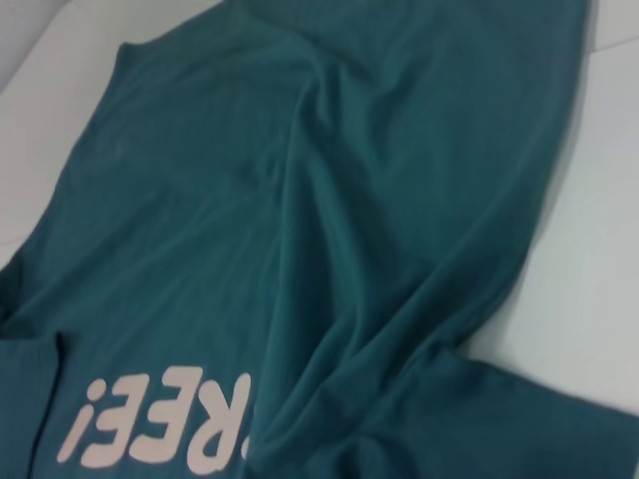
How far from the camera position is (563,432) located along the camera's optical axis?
0.708 ft

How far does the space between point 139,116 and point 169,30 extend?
16.7 cm

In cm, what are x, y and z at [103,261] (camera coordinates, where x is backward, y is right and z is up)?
(-47.0, -17.1, -1.6)

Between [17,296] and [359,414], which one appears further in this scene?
[17,296]

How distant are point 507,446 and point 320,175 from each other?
195 mm

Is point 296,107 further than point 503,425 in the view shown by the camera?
Yes

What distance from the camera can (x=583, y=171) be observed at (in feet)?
0.917

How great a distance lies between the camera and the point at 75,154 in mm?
621

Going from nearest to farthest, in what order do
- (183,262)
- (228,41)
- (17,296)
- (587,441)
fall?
(587,441)
(183,262)
(17,296)
(228,41)

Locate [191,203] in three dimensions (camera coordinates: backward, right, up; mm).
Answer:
(-452, -100, 29)

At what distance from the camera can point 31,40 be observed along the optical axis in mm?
1039

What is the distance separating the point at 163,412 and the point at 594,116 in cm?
27.1

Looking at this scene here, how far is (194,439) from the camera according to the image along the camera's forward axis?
311mm

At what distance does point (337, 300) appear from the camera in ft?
0.989

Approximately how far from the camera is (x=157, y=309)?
1.299ft

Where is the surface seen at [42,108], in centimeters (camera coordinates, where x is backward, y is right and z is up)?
(-80.3, -37.2, 17.6)

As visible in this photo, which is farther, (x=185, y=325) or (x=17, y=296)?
(x=17, y=296)

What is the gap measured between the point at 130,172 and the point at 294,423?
1.138 ft

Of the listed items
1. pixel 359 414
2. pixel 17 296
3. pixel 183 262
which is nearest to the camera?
pixel 359 414

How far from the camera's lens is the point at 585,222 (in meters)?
0.264

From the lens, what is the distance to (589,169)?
0.278 metres

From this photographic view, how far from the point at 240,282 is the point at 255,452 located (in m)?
0.120
